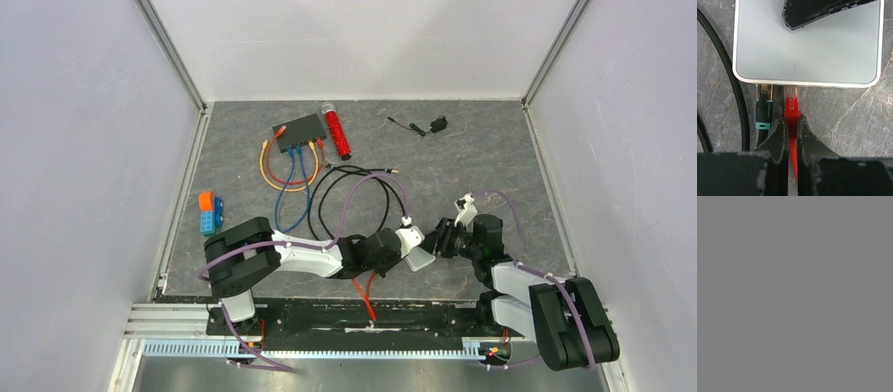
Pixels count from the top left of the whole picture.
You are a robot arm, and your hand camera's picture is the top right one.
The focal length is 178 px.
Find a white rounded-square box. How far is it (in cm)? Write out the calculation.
Pixel: (809, 49)
Edge pixels: (734, 44), (882, 44)
Apparent size = 882 - 734 = 148 px
Actual size ≈ 10.2 cm
Depth = focal length · actual size / apparent size = 178 · 10.2 / 148 = 12.3 cm
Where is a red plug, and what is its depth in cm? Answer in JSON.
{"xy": [792, 102], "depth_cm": 13.5}
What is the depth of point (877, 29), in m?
0.12
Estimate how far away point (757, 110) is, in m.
0.14
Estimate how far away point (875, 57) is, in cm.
12.1
